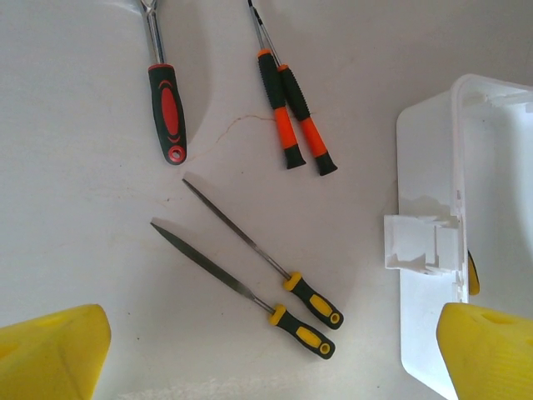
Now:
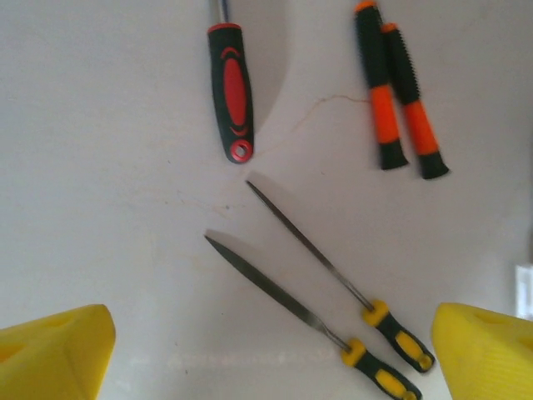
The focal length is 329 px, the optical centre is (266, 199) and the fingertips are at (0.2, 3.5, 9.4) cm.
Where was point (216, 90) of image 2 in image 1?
[156, 111]
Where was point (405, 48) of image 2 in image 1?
[297, 82]
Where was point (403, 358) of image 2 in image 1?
[317, 317]
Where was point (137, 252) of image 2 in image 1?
[95, 238]
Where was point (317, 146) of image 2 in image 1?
[236, 152]
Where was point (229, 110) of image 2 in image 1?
[166, 125]
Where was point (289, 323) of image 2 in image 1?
[223, 293]
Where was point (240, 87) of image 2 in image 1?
[174, 109]
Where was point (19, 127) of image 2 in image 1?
out of view
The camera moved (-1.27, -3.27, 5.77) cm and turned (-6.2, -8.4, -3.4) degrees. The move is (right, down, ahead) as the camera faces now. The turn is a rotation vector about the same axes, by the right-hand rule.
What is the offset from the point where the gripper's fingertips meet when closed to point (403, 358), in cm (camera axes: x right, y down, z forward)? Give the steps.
Same point in image 1: (317, 317)
Lens distortion: small
Without the rotation = (317, 317) rotated by (6.2, 8.4, 3.4) degrees = (359, 285)
Disparity in y = 285 − 358 = -73 px
Pixels from centre = 285 − 199 = 86 px
Depth = (focal length × move down − pixels from centre × move ahead) ÷ disparity = (329 × (-3.27) − 86 × 5.77) ÷ (-73) = (-1075.83 − 496.22) ÷ (-73) = -1572.05 ÷ (-73) = 21.5 cm
Right of the camera ≈ 9.1 cm
Down from the camera ≈ 10.6 cm
Offset = (right, down, depth) − fingertips = (9.1, 10.6, 21.5) − (0.2, 3.5, 9.4) = (8.9, 7.1, 12.1) cm
Between the fingers? no
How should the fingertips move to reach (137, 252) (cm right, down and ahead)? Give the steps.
Same point in image 1: (95, 238)
Lens distortion: small
Without the rotation = (95, 238) rotated by (6.2, 8.4, 3.4) degrees = (152, 193)
Disparity in y = 193 − 252 = -59 px
Pixels from centre = 193 − 199 = -6 px
Depth = (focal length × move down − pixels from centre × move ahead) ÷ disparity = (329 × (-3.27) − (-6) × 5.77) ÷ (-59) = (-1075.83 − (-34.62)) ÷ (-59) = -1041.21 ÷ (-59) = 17.6 cm
Right of the camera = (x − centre x) × depth ÷ focal length = (137 − 266) × 17.6 ÷ 329 = -6.9 cm
Down from the camera = (y − centre y) × depth ÷ focal length = (252 − 199) × 17.6 ÷ 329 = 2.8 cm
Offset = (right, down, depth) − fingertips = (-6.9, 2.8, 17.6) − (0.2, 3.5, 9.4) = (-7.1, -0.7, 8.2) cm
Between the fingers? no
